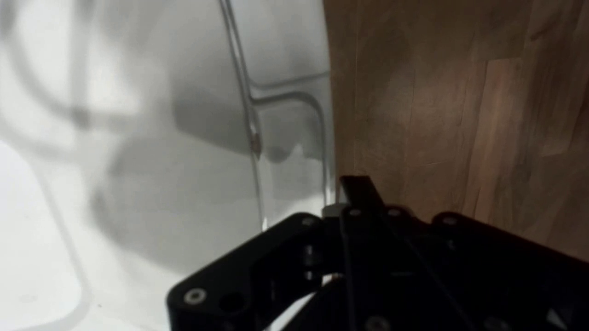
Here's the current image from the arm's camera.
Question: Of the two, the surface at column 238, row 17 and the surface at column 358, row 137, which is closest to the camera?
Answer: The surface at column 238, row 17 is the nearer one.

